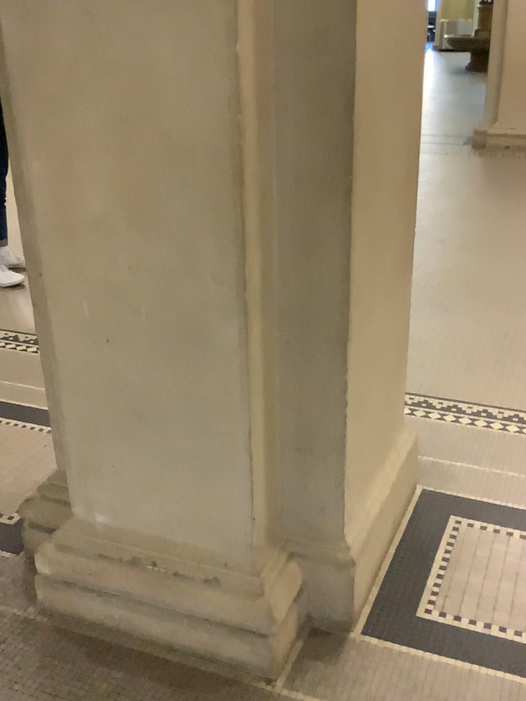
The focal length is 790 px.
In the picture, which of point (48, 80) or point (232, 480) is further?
point (232, 480)

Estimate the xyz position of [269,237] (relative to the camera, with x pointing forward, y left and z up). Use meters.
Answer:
(1.75, -0.01, 0.25)

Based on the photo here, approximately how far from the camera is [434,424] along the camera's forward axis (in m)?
3.12

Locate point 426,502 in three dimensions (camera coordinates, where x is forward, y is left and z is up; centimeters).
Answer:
(261, -54, -51)

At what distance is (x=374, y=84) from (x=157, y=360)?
2.56 feet

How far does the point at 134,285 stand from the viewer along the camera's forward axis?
179cm

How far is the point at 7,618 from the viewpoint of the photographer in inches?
85.8

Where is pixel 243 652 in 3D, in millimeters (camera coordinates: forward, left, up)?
(1959, 48, -747)

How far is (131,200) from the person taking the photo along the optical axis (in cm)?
170

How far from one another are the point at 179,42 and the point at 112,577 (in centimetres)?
133

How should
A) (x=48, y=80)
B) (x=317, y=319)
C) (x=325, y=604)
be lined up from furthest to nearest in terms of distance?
(x=325, y=604) → (x=317, y=319) → (x=48, y=80)

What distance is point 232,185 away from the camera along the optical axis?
1618mm

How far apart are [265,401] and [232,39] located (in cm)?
79

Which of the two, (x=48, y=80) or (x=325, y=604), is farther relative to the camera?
(x=325, y=604)

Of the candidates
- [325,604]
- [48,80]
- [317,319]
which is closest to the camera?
[48,80]

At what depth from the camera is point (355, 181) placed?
169cm

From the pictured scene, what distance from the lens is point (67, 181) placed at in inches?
69.3

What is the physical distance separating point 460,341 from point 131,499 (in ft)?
7.52

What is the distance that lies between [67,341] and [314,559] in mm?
846

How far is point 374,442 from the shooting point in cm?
211

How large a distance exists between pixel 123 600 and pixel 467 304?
2.87 metres

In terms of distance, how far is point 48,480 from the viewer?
2.74 metres
